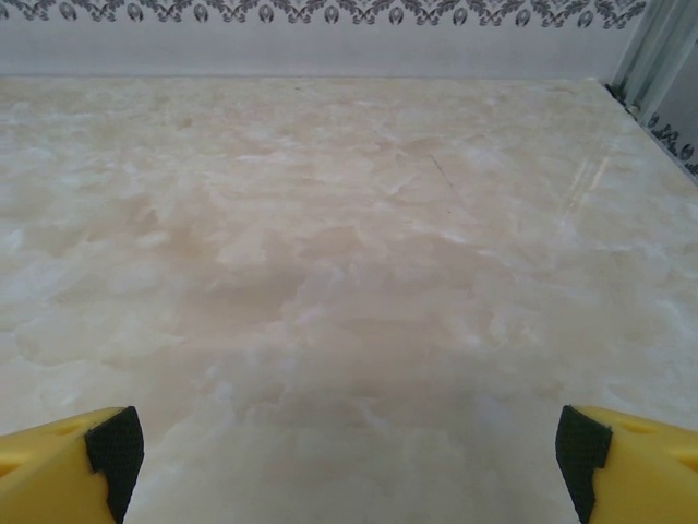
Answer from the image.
What is the true 3D distance from the surface at <628, 179> to the surface at <136, 356>? Roughly is fine. ~13 in
Compute the depth of the surface at <136, 356> in camera coordinates. Roughly is fine. ~8 in
Please report the distance between the lens and the surface at <400, 507>. Roughly is fine. ~6 in
Depth estimate for the surface at <529, 103>, please. Roughly is fine. ~15 in
